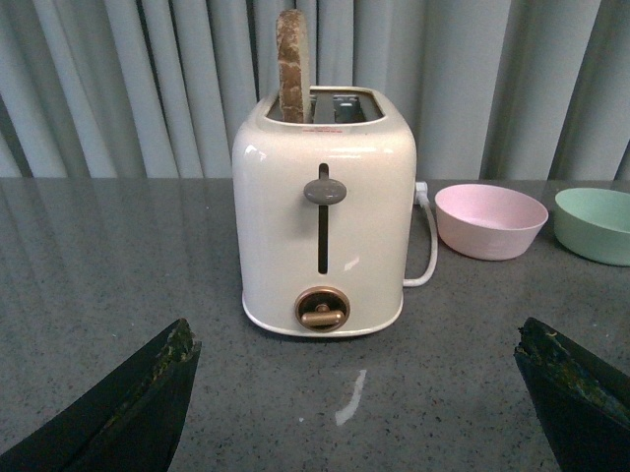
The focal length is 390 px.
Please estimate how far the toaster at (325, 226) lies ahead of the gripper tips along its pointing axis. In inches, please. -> 5.6 in.
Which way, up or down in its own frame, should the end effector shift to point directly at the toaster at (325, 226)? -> Down.
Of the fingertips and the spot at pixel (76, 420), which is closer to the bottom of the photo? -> The spot at pixel (76, 420).
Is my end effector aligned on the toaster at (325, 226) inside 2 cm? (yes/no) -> No.
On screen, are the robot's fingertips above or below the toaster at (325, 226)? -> Below.
